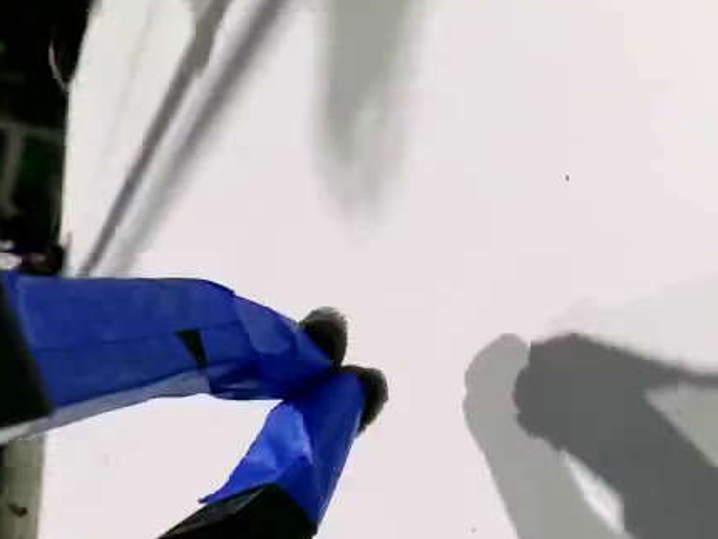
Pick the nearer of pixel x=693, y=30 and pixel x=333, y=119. Pixel x=693, y=30.
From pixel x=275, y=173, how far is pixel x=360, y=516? 11.8 centimeters.
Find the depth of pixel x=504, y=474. 14.0 centimeters.
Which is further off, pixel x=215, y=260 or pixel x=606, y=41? Pixel x=215, y=260.
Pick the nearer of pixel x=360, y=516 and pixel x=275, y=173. Pixel x=360, y=516.
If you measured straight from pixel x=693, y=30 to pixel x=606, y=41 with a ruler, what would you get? 1.8 centimeters.
